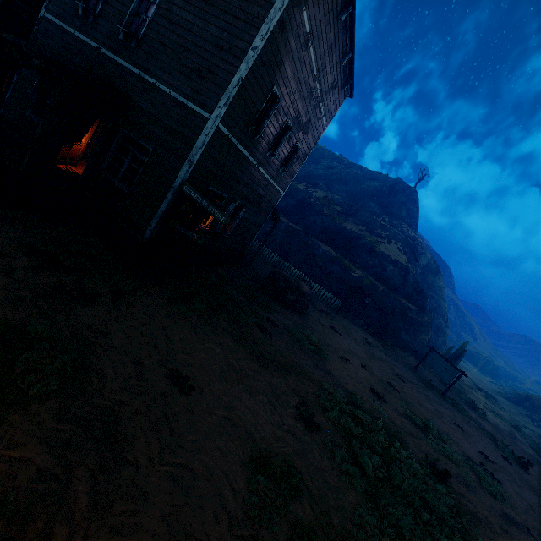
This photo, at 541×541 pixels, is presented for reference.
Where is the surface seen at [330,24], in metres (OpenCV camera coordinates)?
(2.05, -8.36, 9.18)

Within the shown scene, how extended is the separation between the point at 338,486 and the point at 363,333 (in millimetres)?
15294

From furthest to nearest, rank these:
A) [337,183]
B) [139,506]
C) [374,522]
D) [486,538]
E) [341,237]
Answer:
[337,183] → [341,237] → [486,538] → [374,522] → [139,506]

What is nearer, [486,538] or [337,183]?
[486,538]

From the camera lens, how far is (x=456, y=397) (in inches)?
829

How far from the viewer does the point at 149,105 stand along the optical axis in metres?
8.14

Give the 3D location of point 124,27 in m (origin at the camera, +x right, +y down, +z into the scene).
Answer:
(-4.49, -7.48, 8.32)

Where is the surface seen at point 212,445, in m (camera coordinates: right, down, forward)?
(-1.02, 3.06, 4.74)

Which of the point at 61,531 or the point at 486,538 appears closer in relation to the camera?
the point at 61,531

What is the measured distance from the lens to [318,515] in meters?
4.77

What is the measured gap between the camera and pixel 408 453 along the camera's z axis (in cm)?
840

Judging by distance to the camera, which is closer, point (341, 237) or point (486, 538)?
point (486, 538)

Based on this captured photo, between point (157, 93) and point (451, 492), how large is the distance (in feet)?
48.6

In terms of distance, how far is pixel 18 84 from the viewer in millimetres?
9695

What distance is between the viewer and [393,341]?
23500mm

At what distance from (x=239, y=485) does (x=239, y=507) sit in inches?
12.3

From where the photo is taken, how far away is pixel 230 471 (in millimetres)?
4535

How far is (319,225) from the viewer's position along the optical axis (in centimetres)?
3053

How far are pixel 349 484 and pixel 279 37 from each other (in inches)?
449

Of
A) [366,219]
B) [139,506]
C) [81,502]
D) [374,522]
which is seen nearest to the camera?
[81,502]

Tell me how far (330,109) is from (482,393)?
38.3 m

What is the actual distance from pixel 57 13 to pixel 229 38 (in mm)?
6685

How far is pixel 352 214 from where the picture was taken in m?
36.8
